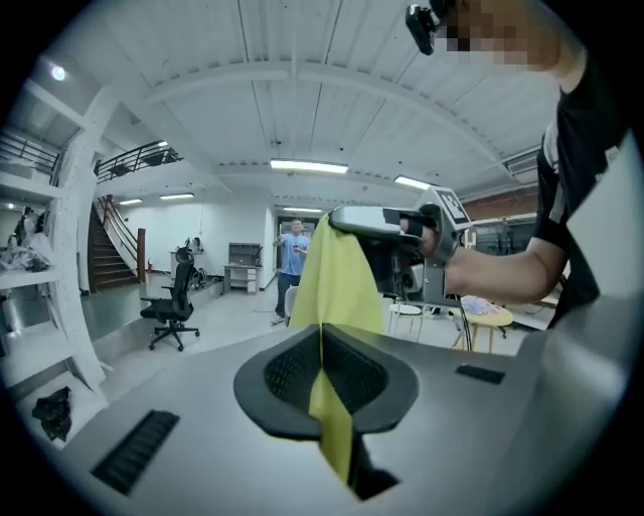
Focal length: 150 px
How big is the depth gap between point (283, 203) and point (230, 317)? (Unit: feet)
8.3 feet
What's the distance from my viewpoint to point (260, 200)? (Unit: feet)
13.0 feet
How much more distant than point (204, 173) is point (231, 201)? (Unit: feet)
4.8 feet
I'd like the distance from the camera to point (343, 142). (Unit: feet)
6.8 feet
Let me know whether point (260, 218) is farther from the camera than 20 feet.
no
